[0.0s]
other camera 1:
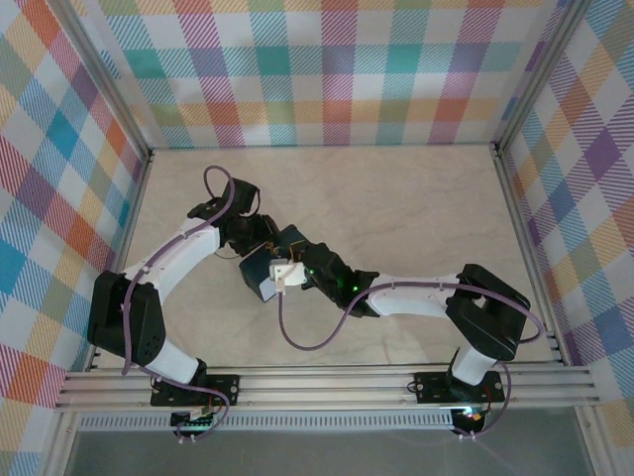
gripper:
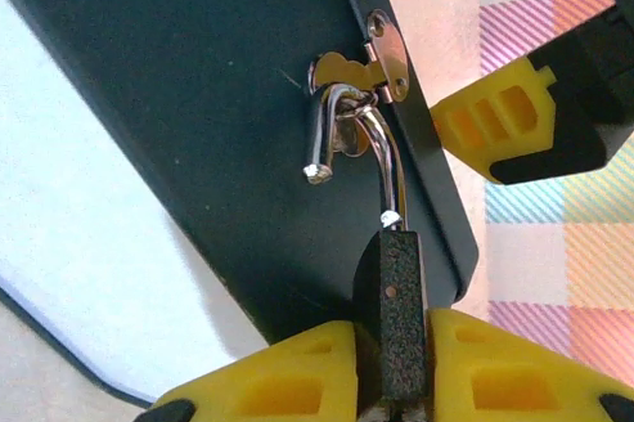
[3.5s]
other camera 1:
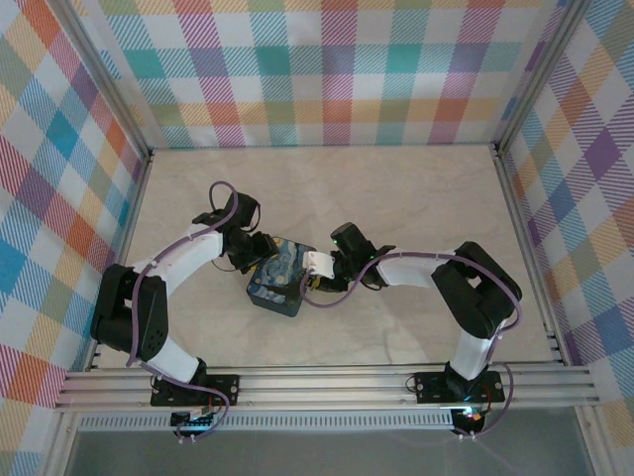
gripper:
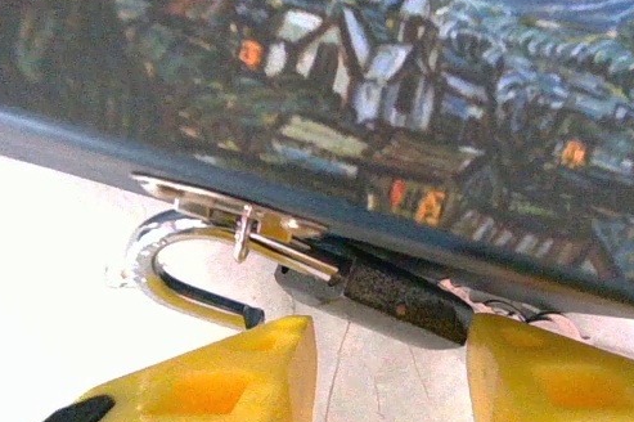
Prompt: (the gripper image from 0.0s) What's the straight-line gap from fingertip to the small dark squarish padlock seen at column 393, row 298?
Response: 0.02 m

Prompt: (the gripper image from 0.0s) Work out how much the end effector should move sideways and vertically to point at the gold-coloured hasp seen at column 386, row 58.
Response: 0.00 m left, 0.04 m up

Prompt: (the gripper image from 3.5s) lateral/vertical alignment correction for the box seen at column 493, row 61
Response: 0.01 m right, 0.06 m up

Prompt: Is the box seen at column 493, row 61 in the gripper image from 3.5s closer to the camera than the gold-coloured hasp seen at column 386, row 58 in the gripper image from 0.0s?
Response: yes

